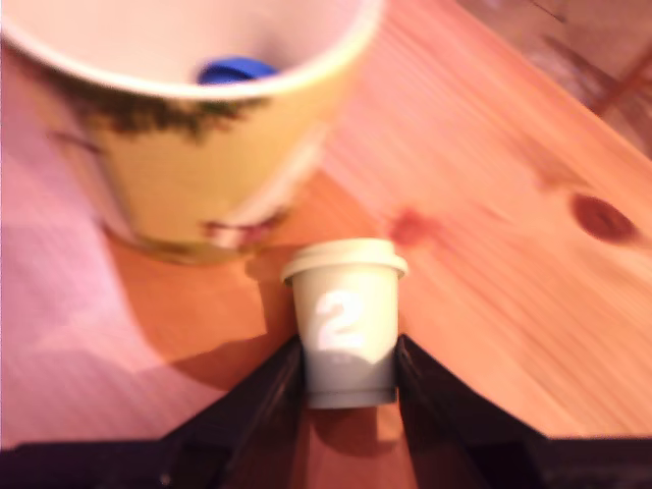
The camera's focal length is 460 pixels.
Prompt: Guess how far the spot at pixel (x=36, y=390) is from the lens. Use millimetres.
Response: 121 mm.

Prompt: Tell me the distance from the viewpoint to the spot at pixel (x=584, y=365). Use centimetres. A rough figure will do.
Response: The spot at pixel (x=584, y=365) sits about 16 cm away.

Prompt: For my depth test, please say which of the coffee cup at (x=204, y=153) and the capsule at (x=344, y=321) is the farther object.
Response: The capsule is more distant.

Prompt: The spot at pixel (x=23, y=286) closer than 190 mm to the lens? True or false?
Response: true

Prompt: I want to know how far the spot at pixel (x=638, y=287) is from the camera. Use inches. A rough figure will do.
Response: About 7 in.

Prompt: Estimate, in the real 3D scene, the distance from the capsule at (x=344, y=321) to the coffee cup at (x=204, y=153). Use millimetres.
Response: Best guess: 52 mm.

